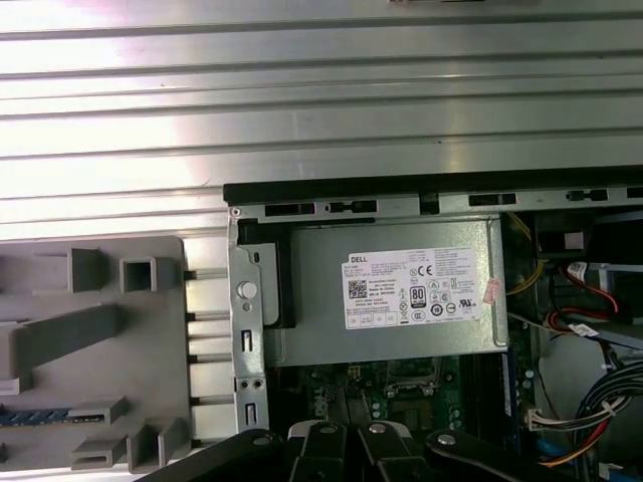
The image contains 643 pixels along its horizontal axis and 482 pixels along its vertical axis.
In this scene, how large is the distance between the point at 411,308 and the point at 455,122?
9.61 inches

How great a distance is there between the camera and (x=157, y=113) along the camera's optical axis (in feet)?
1.26

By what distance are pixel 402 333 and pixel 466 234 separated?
68 millimetres

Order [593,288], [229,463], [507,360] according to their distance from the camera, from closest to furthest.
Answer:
1. [229,463]
2. [593,288]
3. [507,360]

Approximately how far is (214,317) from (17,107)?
0.28m

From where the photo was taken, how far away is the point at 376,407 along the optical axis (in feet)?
1.17

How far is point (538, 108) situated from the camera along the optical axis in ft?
1.29

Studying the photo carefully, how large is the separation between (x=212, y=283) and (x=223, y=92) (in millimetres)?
185

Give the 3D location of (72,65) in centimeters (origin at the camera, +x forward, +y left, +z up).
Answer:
(38.2, 24.0, 17.6)

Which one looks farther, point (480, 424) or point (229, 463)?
point (480, 424)

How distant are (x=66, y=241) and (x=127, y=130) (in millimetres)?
120

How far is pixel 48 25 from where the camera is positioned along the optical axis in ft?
1.25

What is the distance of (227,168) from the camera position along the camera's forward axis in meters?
0.38

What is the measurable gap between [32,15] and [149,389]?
377 millimetres

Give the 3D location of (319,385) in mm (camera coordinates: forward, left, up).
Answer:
(361, 0, -126)

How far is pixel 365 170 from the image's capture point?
388 millimetres

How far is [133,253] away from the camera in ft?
1.22

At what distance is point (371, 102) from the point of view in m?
0.39

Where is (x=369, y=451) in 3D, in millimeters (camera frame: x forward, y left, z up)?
(100, -12, -52)

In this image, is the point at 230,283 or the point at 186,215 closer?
the point at 230,283

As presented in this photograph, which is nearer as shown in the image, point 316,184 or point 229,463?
point 229,463

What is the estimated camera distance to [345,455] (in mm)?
97

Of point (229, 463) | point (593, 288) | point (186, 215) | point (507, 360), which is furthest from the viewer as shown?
point (186, 215)
